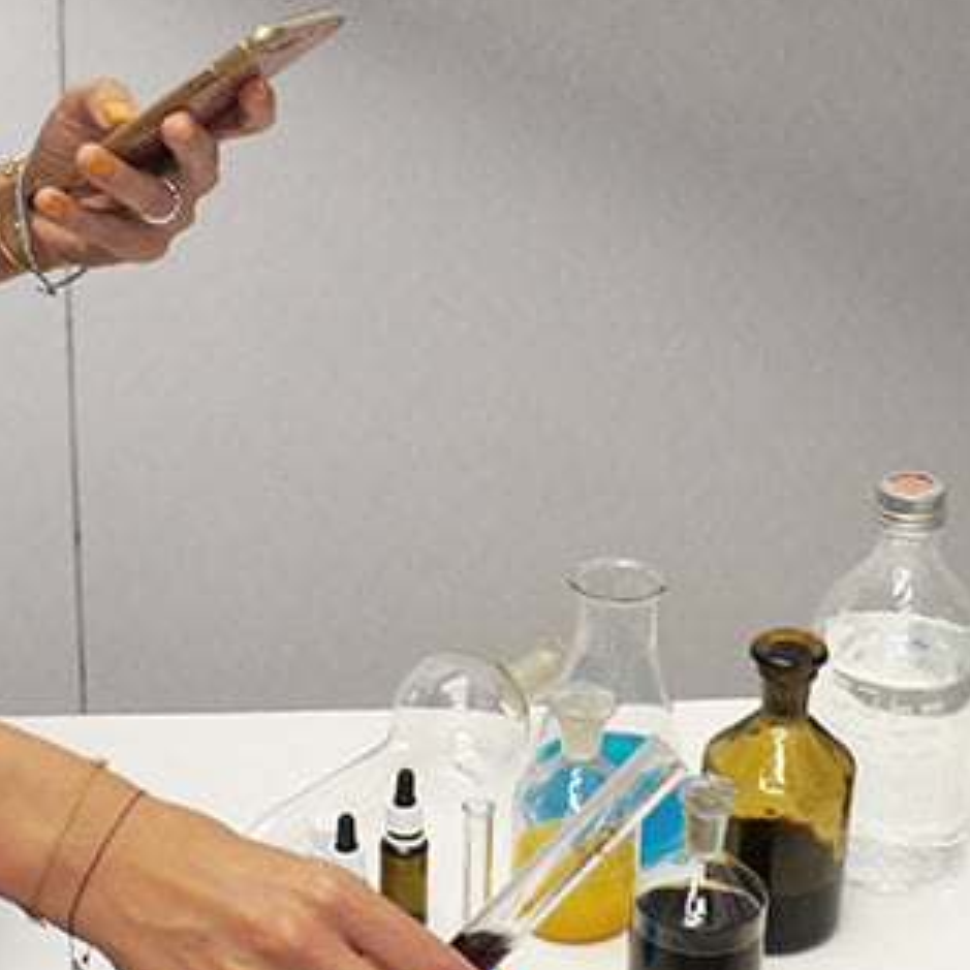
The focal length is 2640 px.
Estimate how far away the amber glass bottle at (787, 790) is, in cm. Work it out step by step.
Edges: (754, 636), (826, 943)
True span ≈ 16.2 cm
Apparent span = √((826 - 754)² + (943 - 636)²) = 315 px
Depth = focal length · true span / apparent span = 2640 · 16.2 / 315 = 135.8 cm
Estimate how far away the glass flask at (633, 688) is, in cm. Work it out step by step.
Edges: (611, 557), (637, 874)
True span ≈ 16.7 cm
Apparent span = √((637 - 611)² + (874 - 557)²) = 318 px
Depth = focal length · true span / apparent span = 2640 · 16.7 / 318 = 138.6 cm
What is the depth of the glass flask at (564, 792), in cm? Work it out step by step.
Edges: (577, 686), (574, 946)
True span ≈ 13.4 cm
Apparent span = √((577 - 574)² + (946 - 686)²) = 260 px
Depth = focal length · true span / apparent span = 2640 · 13.4 / 260 = 136.1 cm
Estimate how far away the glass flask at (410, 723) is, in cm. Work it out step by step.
Edges: (321, 854), (540, 643)
True span ≈ 16.4 cm
Apparent span = √((540 - 321)² + (854 - 643)²) = 304 px
Depth = focal length · true span / apparent span = 2640 · 16.4 / 304 = 142.4 cm
